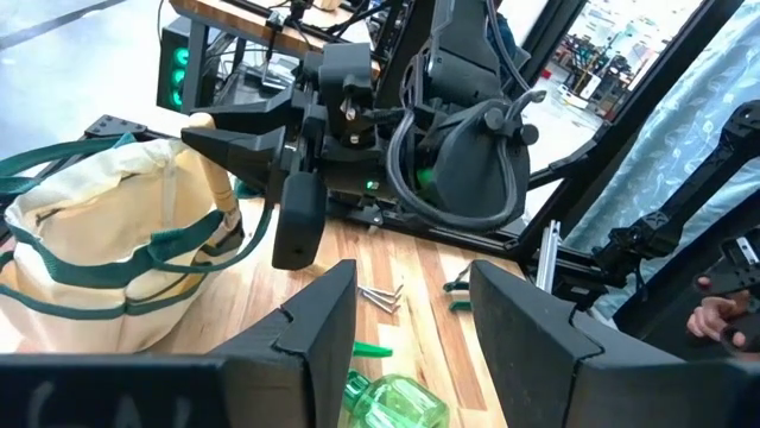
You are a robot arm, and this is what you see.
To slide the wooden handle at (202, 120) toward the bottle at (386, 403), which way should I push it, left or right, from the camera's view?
right
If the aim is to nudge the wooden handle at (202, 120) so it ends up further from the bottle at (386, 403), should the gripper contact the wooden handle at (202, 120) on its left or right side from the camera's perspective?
right
